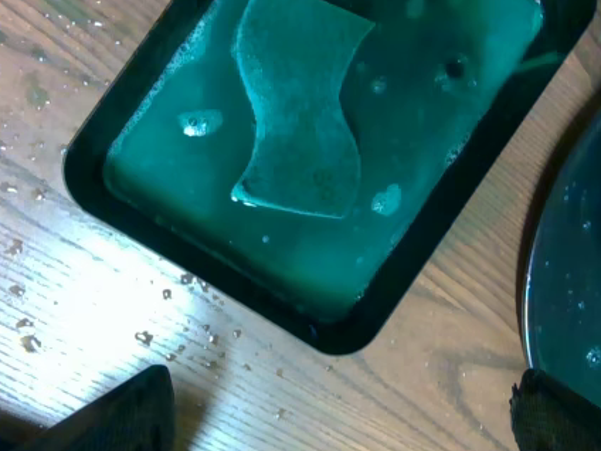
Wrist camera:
What's the distance to the spot at 180,407 from the camera position in centimeters? Round it.
Answer: About 30 cm
Is the spot at 2,250 out past 20 cm from the camera?
Answer: Yes
Who's farther from the camera here, the spot at 167,414 or the spot at 557,63?
Answer: The spot at 557,63
Check: the spot at 244,383 nearer than 10 cm to camera?
Answer: No
i need the depth for the spot at 598,308
Give it in centimeters. Round it.
Answer: About 32 cm
Let me know the depth of the spot at 238,372. Give it in centimeters. Round it.
Answer: About 30 cm
How distant is the spot at 238,372 from the spot at 244,383 in centimeters? Round it.
Answer: About 1 cm
